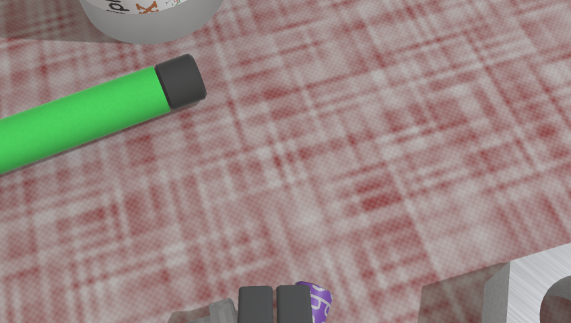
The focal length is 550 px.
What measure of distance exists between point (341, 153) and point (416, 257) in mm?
38

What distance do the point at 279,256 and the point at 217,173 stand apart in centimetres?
3.2

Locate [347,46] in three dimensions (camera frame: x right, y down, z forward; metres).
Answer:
(0.021, -0.039, 0.186)

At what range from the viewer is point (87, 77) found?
0.18 metres

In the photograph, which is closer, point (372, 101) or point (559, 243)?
point (559, 243)

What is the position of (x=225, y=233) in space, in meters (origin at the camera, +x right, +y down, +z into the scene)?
(-0.017, 0.021, 0.156)

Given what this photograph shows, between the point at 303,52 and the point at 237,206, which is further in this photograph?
the point at 303,52

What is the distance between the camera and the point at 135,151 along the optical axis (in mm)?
169

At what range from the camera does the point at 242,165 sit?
0.544 ft

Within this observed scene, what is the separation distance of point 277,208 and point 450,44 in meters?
0.08

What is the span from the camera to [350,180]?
0.16m

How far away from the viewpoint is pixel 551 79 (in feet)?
0.58

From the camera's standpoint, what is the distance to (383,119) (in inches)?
6.79

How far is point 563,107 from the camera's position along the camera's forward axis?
173 millimetres

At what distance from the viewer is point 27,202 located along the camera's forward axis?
162 mm

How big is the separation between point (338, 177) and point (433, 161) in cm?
2.9
